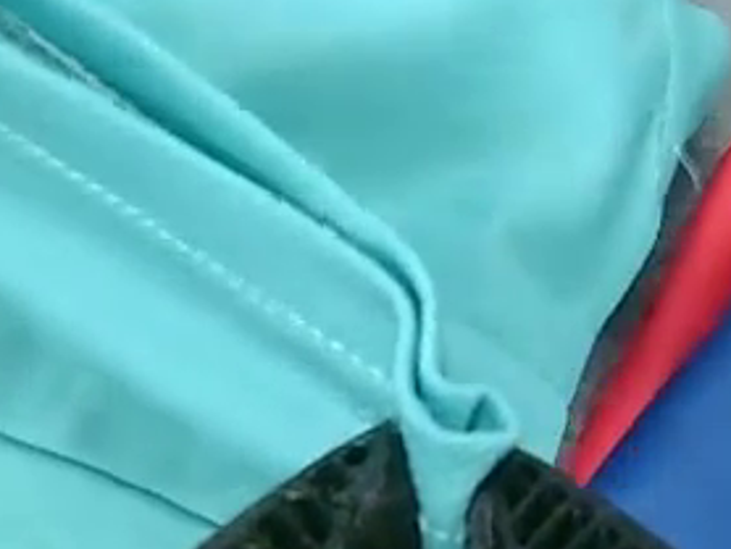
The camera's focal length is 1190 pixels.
The distance from the camera to the point at <692, 59> is two hundred forty-one millimetres.
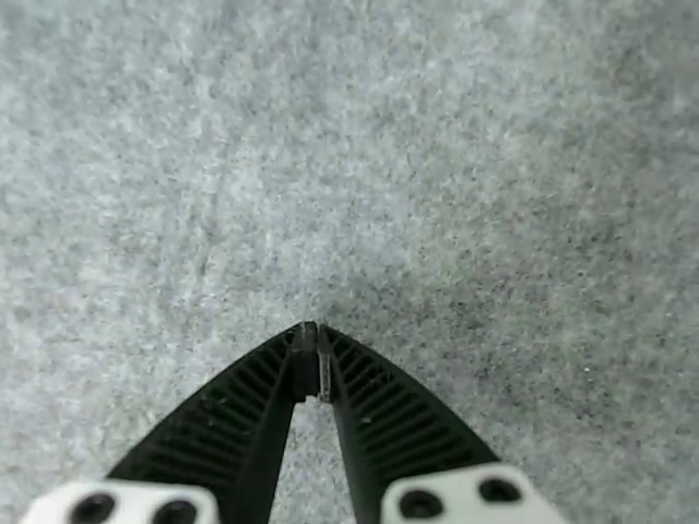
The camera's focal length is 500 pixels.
The distance from the camera to the point at <648, 75> is one hundred eighteen millimetres.
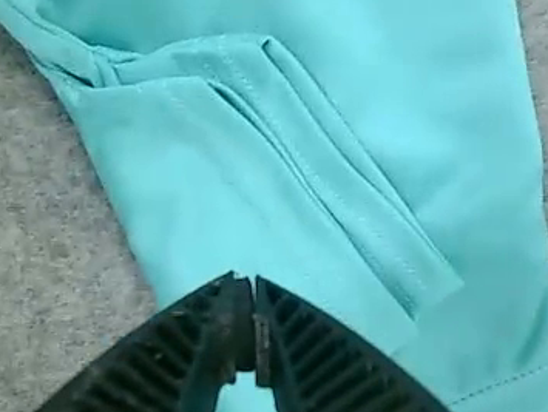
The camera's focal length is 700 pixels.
The distance from the camera to the point at <30, 73> is two hundred three millimetres.
